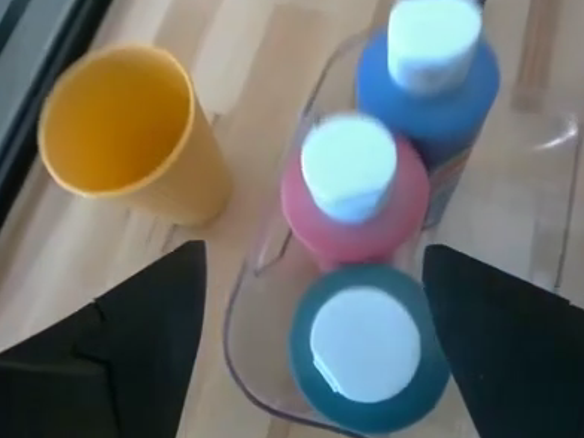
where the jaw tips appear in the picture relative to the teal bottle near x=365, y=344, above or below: above
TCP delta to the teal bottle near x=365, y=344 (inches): right: 0.5, then down: 1.0, then forward: 0.1
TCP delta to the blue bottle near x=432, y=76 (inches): right: 1.5, then up: 1.4, then forward: 2.1
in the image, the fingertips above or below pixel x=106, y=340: above
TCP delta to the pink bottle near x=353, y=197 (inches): right: 0.5, then up: 0.2, then forward: 1.1
